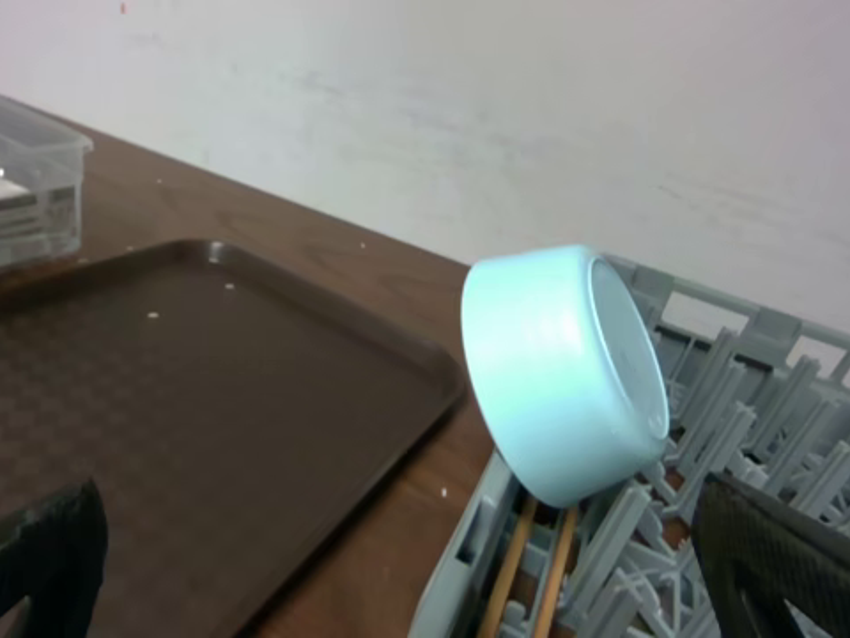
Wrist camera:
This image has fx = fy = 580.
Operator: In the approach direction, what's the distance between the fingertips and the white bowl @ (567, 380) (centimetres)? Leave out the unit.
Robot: 11.2
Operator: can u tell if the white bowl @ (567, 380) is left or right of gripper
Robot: right
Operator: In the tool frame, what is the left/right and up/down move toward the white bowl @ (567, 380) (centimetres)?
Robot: right by 6.0, then down by 3.8
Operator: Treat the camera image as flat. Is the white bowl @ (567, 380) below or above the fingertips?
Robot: above
